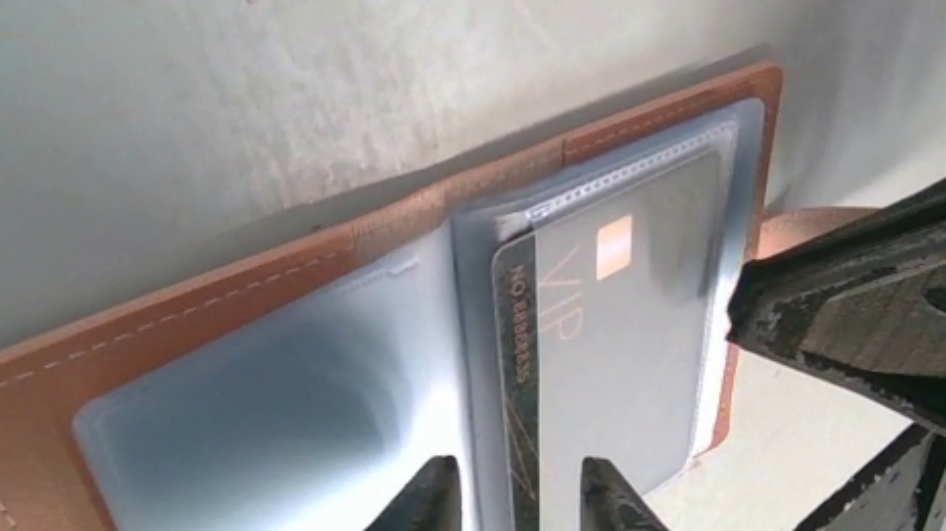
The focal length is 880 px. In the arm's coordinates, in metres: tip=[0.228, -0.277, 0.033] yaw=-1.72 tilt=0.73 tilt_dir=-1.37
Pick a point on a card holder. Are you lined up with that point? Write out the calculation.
Card holder: pixel (3, 407)
Going straight down, the gripper lands at: (437, 409)
Offset right in the picture ~ -0.065 m
Offset up in the picture ~ 0.034 m
Picture right, in the arm's axes = (cos(yaw), sin(yaw)) = (cos(-1.72), sin(-1.72)) = (-0.149, -0.989)
Picture up, in the arm's axes = (-sin(yaw), cos(yaw)) = (0.989, -0.149)
Move = offset right * picture right + offset up * picture up = -0.065 * (-0.149, -0.989) + 0.034 * (0.989, -0.149) = (0.043, 0.059) m
Target = tip + move = (0.228, -0.277) + (0.043, 0.059) = (0.271, -0.218) m
Length of the move = sqrt(0.043**2 + 0.059**2) = 0.073 m
Lined up (within 0.02 m)? 0.073 >= 0.02, so no
